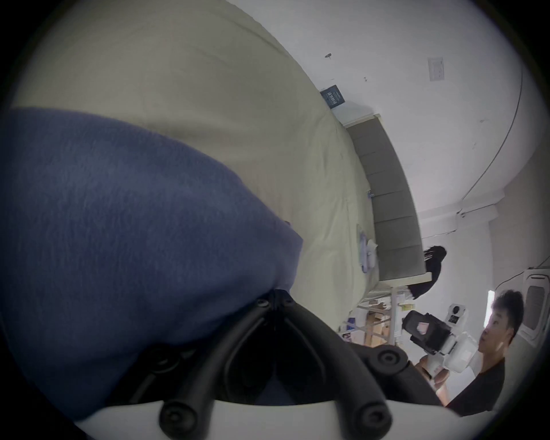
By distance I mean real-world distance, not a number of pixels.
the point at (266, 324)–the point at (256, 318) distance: 0.4 in
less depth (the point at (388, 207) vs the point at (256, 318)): the point at (256, 318)
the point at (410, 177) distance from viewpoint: 40.0 in
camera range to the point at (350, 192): 18.6 in
